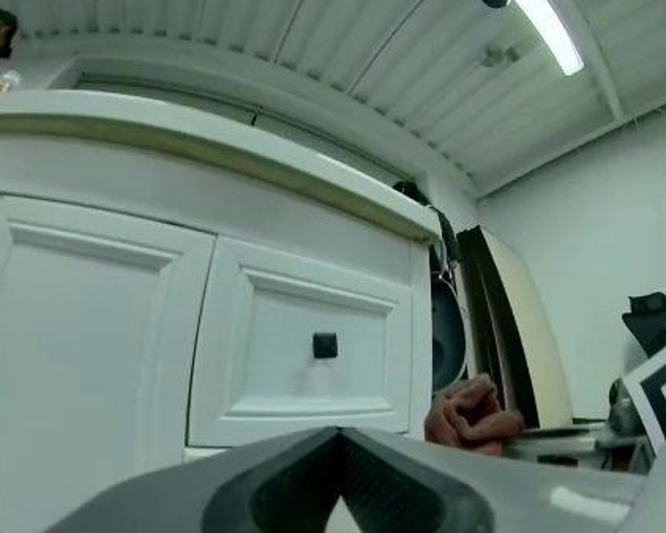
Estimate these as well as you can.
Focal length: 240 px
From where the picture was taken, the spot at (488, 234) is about 74 inches away.
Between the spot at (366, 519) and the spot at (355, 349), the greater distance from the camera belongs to the spot at (355, 349).
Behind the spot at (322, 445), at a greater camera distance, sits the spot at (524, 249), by 81 inches.
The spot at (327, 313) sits 12 inches from the camera.
